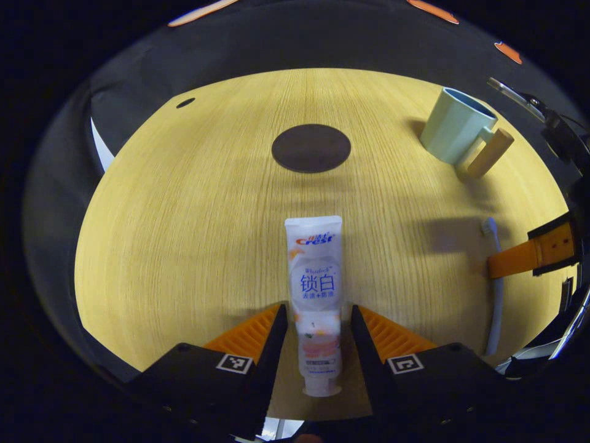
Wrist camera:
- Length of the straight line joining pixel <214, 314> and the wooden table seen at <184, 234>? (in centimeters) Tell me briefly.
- They're about 9.2 centimetres apart.
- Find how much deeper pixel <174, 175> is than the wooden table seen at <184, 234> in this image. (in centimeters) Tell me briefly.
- by 4.5 centimetres
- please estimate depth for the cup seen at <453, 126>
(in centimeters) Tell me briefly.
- Roughly 13.3 centimetres.
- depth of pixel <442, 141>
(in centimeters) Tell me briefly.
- Estimated at 16.1 centimetres.
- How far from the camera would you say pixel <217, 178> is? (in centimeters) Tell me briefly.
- It's about 20.1 centimetres away.
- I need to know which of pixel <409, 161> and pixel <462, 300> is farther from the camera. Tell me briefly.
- Pixel <409, 161> lies farther out.
